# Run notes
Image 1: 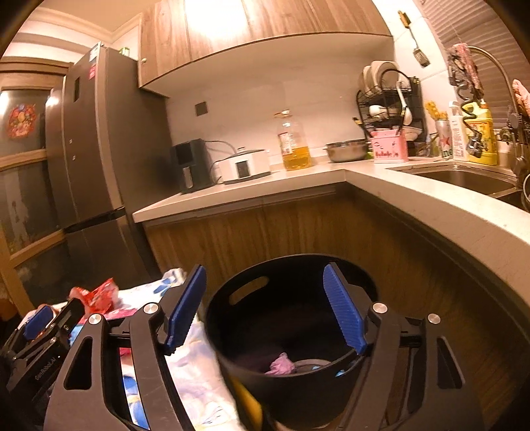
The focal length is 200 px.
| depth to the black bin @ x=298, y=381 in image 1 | 0.133 m. |
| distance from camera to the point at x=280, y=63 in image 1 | 1.088 m. |
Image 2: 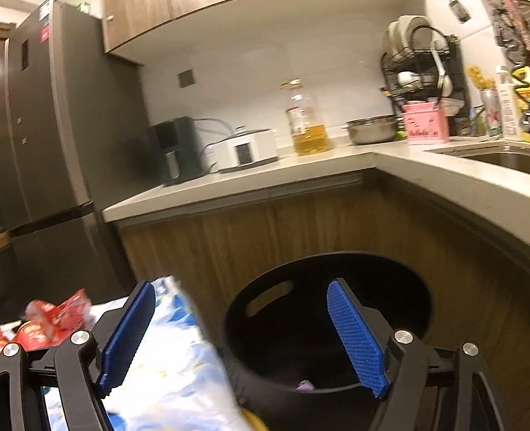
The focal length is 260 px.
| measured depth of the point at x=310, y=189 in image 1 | 0.769 m. |
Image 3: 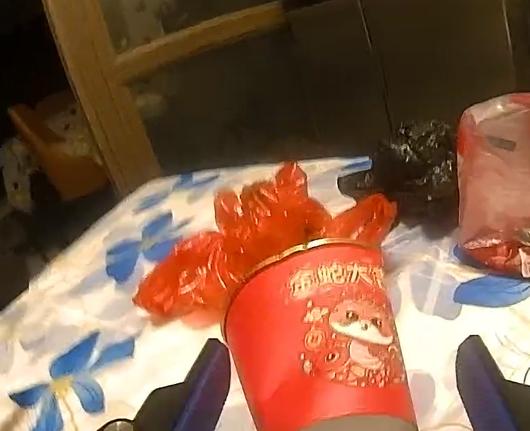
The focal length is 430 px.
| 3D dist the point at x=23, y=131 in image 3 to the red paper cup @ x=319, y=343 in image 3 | 1.909 m. |
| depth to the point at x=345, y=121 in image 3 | 1.136 m. |
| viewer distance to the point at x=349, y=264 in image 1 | 0.276 m. |
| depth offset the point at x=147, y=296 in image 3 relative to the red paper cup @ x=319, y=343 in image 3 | 0.126 m. |
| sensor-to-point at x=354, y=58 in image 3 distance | 0.964 m. |
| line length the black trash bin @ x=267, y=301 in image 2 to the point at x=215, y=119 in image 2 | 1.155 m. |
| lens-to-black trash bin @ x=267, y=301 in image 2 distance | 0.356 m. |
